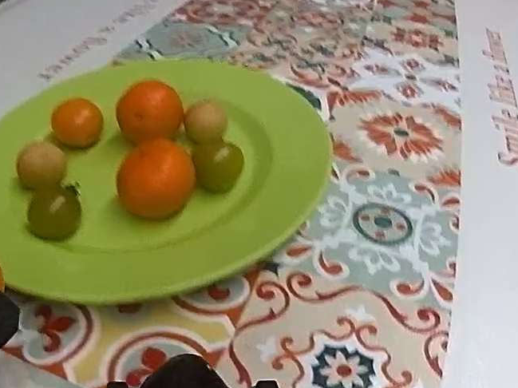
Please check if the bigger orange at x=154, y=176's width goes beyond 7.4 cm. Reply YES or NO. NO
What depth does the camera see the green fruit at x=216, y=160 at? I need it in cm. Close to 24.8 cm.
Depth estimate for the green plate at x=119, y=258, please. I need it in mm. I'd estimate 226 mm.
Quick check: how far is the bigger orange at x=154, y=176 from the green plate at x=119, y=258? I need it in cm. ~4.3 cm
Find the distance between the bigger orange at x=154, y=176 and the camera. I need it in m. The bigger orange at x=154, y=176 sits about 0.234 m away.
